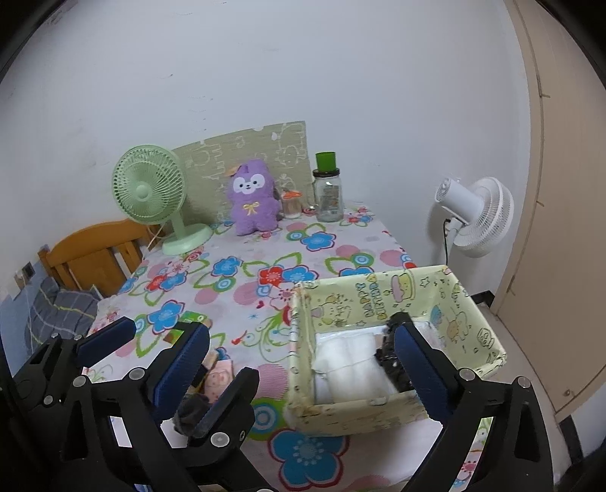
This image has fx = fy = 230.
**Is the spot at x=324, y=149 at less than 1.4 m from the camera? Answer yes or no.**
yes

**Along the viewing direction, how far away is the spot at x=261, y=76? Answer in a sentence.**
The spot at x=261, y=76 sits 0.522 m from the camera.

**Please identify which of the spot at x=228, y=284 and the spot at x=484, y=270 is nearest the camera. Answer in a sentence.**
Between the spot at x=228, y=284 and the spot at x=484, y=270, the lens is nearest to the spot at x=228, y=284.

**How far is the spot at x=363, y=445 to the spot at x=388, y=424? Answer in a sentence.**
The Euclidean distance from the spot at x=363, y=445 to the spot at x=388, y=424 measures 0.041 m.

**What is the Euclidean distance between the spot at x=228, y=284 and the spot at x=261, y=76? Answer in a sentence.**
A string stretched from the spot at x=228, y=284 to the spot at x=261, y=76 would measure 0.591 m.

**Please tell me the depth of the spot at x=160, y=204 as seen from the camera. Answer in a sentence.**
Judging by eye, the spot at x=160, y=204 is 0.494 m from the camera.

